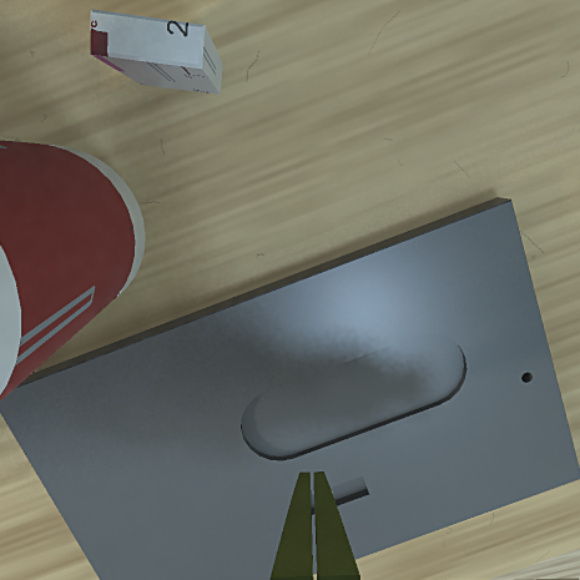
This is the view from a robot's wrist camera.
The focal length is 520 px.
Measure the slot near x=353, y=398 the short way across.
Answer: 3 cm
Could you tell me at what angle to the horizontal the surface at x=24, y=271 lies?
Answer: 90 degrees
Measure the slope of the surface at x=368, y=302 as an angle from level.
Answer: 0 degrees
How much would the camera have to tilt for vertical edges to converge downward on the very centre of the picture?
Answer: 14 degrees
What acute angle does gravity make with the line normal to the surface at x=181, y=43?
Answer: 0 degrees
